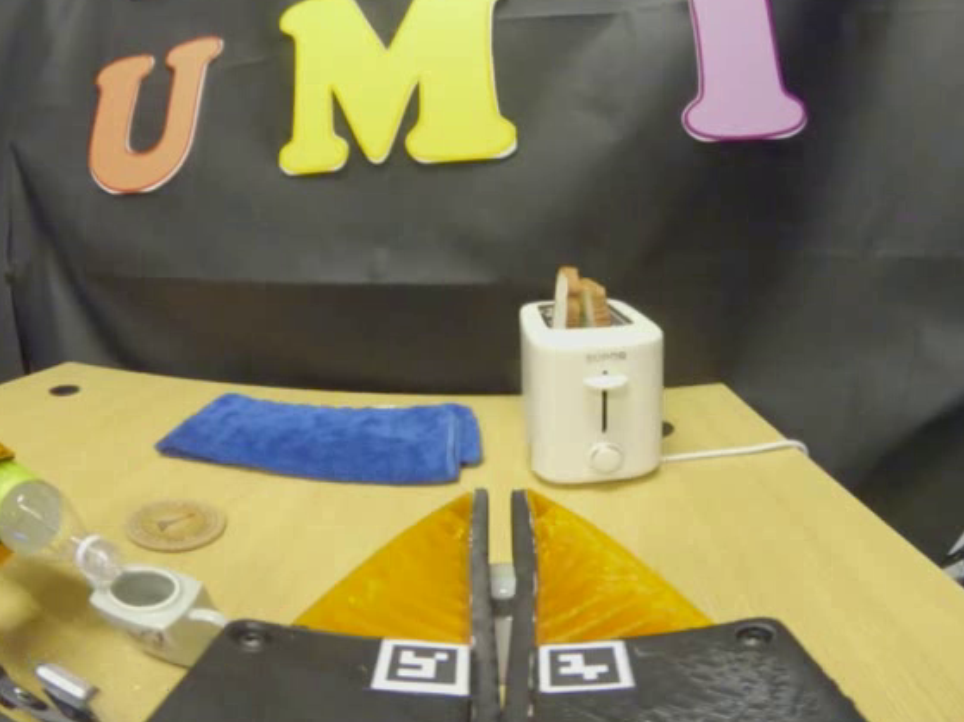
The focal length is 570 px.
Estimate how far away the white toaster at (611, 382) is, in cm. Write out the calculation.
Actual size ≈ 12.6 cm
Opposite edges: (521, 388), (662, 380)
Size in pixels = √((662 - 521)² + (388 - 380)²) = 141 px
Distance from the camera = focal length · actual size / size in pixels = 570 · 12.6 / 141 = 50.9 cm
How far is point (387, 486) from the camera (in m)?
0.52
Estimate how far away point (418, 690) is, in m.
0.06
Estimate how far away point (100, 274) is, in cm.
90.0
